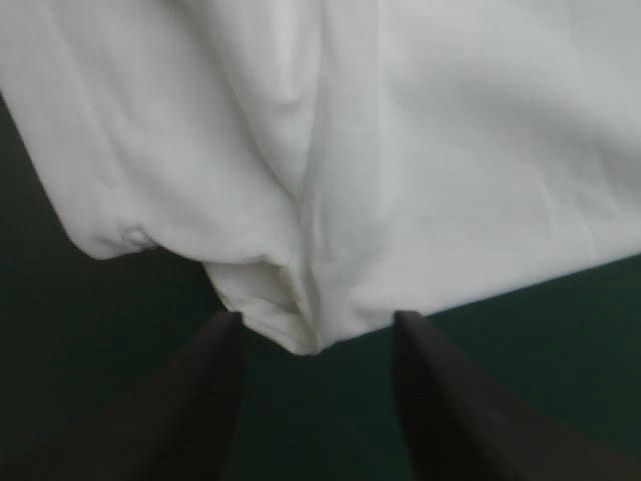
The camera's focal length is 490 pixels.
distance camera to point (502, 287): 179 mm
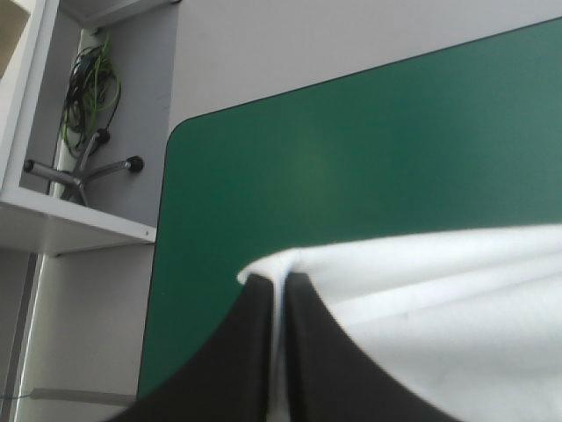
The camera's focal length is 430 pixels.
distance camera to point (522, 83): 336 mm
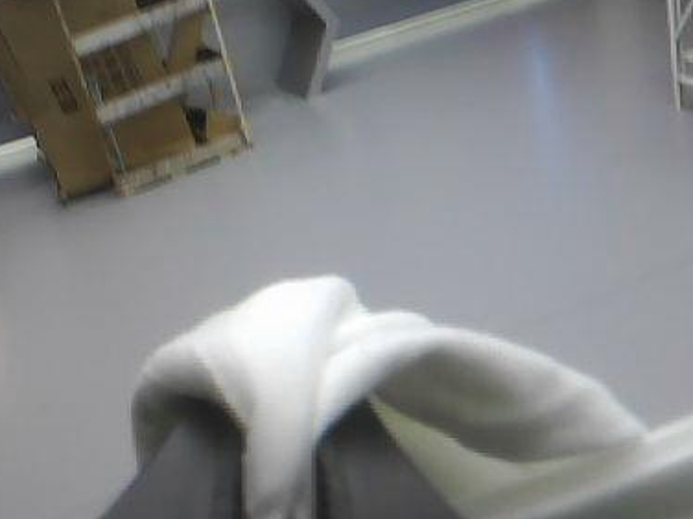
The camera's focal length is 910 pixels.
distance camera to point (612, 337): 2759 mm
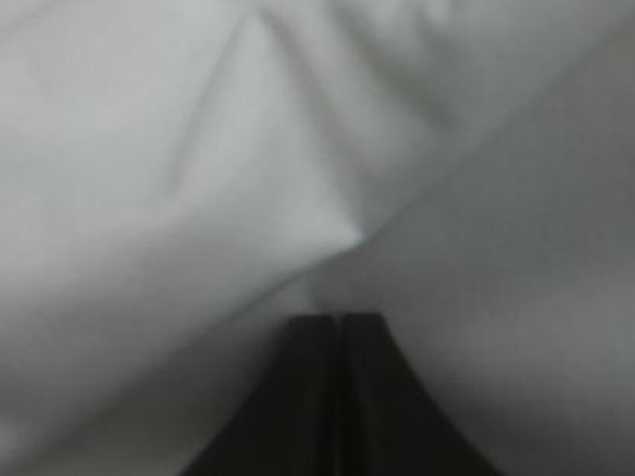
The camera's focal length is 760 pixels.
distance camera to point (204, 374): 122 mm
